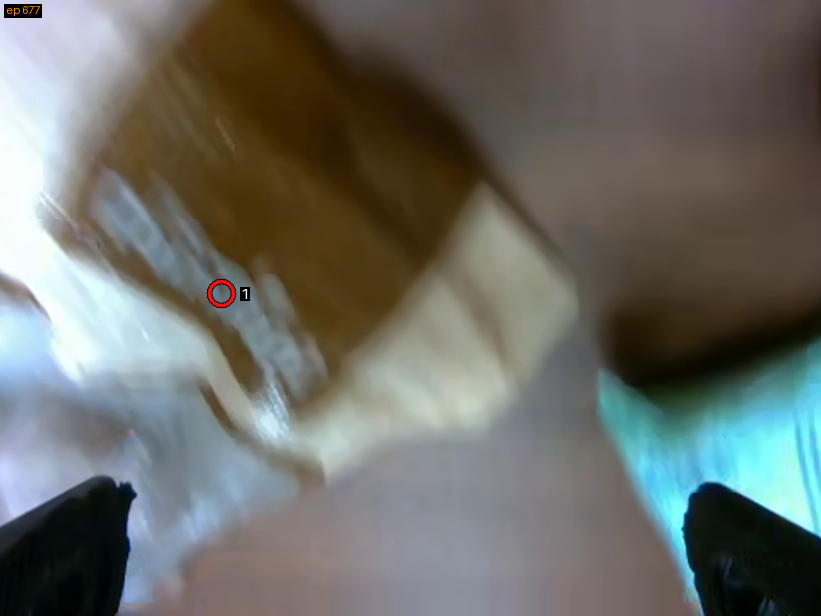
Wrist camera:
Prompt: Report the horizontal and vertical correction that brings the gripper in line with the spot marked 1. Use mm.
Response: left by 56 and up by 10

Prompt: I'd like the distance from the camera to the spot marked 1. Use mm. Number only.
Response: 156

